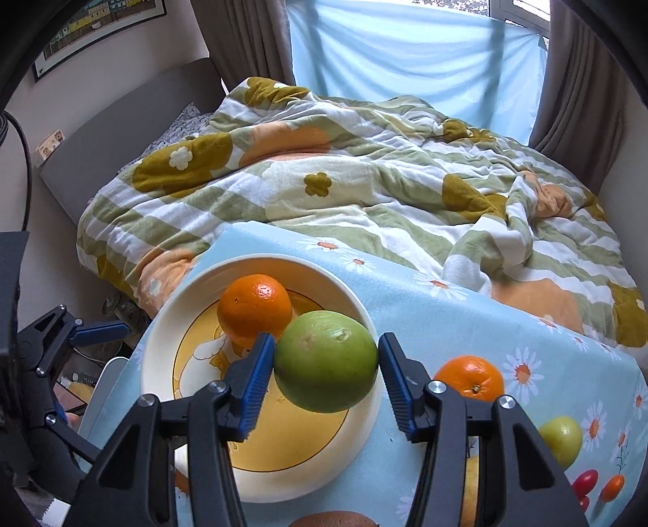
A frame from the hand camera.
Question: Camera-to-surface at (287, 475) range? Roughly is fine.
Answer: 0.13 m

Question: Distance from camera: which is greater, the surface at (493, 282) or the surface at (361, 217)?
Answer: The surface at (361, 217)

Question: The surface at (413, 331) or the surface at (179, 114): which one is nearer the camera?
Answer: The surface at (413, 331)

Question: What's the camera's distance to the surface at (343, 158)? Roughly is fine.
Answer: 0.58 m

